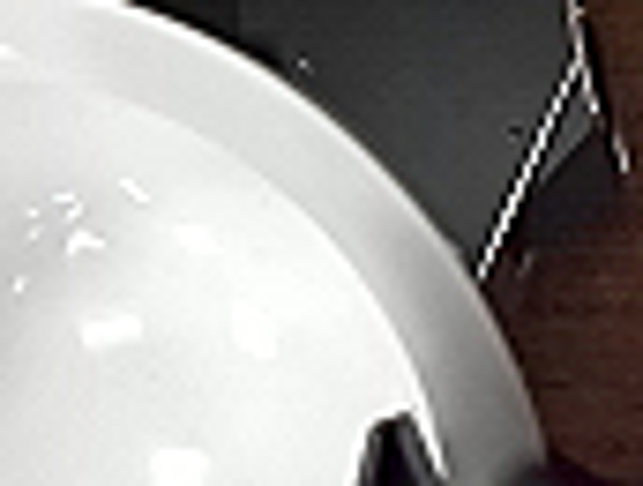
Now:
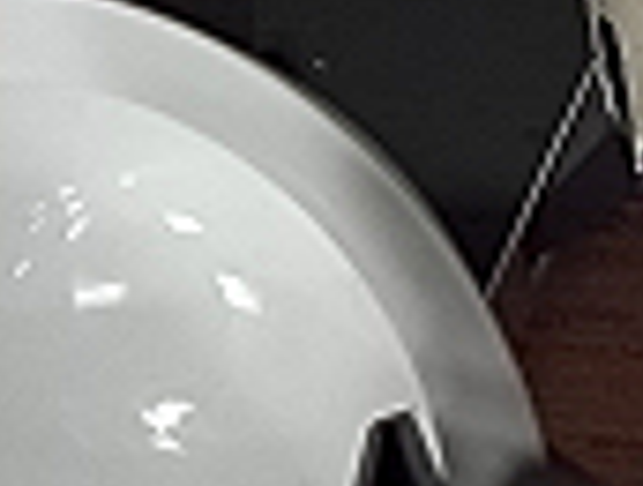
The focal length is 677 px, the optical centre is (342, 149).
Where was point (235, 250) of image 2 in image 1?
moved
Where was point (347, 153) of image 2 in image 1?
moved
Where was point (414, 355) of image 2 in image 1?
moved
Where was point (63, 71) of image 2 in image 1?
moved
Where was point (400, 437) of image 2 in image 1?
on the gripper
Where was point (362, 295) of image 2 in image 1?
moved
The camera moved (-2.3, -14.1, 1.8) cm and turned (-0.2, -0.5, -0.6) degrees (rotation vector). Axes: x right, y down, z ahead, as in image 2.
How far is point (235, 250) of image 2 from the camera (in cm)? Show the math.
Match in image 1: it moved, so can't triangulate
Depth by eye ~ 15.4 cm
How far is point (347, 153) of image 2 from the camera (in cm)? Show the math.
Match in image 1: it moved, so can't triangulate
Depth by eye ~ 13.4 cm
